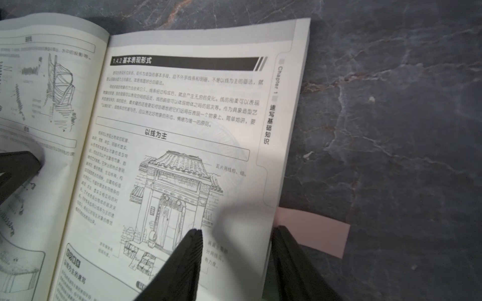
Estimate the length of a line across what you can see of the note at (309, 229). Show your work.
Real span ≈ 1.9 cm
Edges: (305, 245), (315, 213)
Apparent span = sqrt((315 - 305)^2 + (245 - 213)^2) = 34 px
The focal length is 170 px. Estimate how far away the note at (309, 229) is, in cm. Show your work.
Distance = focal length * real span / apparent span = 170 * 1.9 / 34 = 9.5 cm
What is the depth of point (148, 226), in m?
0.125
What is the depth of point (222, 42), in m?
0.120
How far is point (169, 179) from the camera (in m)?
0.123
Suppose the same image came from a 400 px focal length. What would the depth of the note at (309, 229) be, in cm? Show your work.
Distance = focal length * real span / apparent span = 400 * 1.9 / 34 = 22.4 cm
